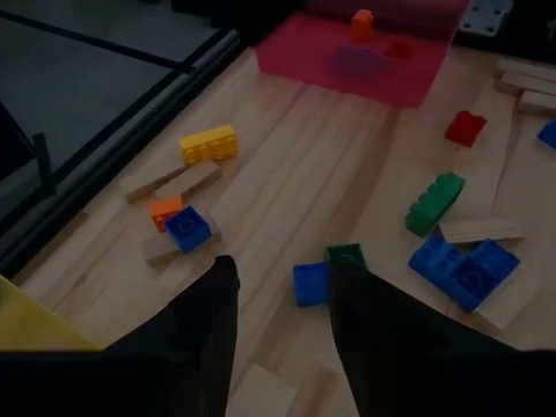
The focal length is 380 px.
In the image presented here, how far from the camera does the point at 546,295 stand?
1.105ft

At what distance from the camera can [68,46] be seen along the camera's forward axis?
2248mm

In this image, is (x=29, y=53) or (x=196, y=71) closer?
(x=196, y=71)

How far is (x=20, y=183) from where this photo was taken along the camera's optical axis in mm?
1556

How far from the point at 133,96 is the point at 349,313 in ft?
6.802

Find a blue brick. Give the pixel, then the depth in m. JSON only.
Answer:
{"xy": [311, 282], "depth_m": 0.327}

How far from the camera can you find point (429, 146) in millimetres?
449

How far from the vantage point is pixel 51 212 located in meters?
0.387

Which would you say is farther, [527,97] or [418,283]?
[527,97]

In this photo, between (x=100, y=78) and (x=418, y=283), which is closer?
(x=418, y=283)

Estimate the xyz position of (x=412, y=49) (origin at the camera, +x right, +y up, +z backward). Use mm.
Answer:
(188, 222, -537)

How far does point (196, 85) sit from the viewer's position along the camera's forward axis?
0.515m

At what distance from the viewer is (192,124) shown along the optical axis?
486 millimetres

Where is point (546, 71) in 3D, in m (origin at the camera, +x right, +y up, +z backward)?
(0.344, 0.177, -0.505)

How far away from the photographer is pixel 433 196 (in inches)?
14.37

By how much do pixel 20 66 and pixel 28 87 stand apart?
26.3cm

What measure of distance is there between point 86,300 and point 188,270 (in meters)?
0.099

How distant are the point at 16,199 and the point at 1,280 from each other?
1.500 meters
